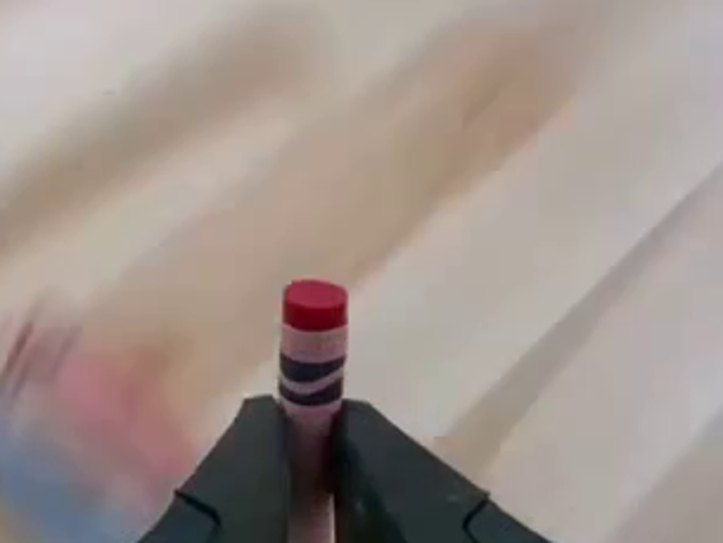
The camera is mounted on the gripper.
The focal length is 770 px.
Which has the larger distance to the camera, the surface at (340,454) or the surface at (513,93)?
The surface at (513,93)
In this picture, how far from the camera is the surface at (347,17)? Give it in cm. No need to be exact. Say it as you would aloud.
Twenty-four centimetres
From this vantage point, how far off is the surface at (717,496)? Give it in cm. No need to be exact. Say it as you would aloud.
Twenty-one centimetres
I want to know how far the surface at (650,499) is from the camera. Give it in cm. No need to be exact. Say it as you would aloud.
Twenty-one centimetres
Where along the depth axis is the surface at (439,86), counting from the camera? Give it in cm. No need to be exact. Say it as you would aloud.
Twenty-four centimetres
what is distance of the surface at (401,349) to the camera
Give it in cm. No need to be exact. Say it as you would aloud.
Twenty-one centimetres
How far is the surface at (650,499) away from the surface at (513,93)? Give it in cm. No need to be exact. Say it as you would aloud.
Twelve centimetres
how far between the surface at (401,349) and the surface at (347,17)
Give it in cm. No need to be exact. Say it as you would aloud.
Eleven centimetres
